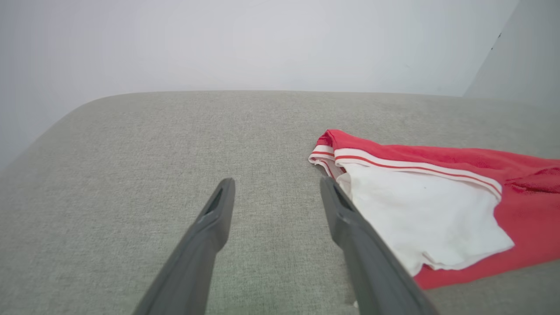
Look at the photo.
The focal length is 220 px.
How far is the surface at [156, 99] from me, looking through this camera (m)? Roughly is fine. 0.38
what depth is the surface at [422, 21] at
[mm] 538
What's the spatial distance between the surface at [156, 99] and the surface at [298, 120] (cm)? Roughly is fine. 26
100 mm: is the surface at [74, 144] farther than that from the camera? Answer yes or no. yes
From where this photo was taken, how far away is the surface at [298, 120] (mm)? 325
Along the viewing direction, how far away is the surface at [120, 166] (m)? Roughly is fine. 0.25
